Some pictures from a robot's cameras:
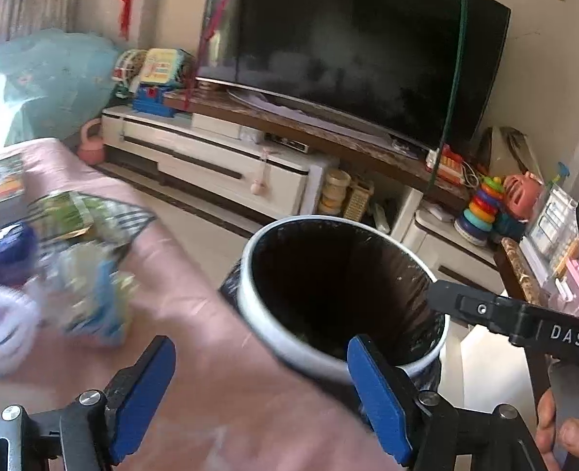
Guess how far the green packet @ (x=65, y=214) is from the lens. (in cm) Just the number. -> 23.0
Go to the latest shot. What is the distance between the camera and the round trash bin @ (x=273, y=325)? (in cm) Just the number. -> 19.5
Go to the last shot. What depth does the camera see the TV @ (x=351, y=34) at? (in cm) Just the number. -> 93.1
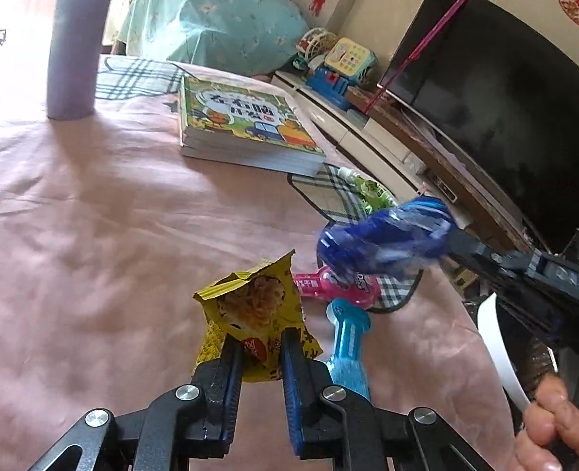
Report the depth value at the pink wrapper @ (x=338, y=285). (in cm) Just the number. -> 22.0
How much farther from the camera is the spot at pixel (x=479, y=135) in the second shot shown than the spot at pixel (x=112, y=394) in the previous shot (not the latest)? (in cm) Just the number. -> 96.7
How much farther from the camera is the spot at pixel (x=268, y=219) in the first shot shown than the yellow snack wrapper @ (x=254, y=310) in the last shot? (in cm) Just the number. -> 108.8
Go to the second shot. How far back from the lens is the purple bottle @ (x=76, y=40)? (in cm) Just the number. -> 19.3
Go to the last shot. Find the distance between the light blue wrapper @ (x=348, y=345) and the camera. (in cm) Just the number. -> 18.6
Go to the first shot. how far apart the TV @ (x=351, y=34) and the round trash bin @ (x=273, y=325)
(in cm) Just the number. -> 113.2
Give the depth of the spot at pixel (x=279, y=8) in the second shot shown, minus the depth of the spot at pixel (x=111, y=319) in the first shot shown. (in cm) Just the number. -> 117.1
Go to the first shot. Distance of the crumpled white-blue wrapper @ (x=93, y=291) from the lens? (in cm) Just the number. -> 15.0
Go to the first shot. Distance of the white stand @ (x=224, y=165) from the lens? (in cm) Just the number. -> 114.3
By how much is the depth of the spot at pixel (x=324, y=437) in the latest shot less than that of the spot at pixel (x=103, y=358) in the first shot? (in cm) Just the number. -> 10.0
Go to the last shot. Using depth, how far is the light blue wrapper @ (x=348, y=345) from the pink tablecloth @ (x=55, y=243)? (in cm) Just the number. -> 20.7
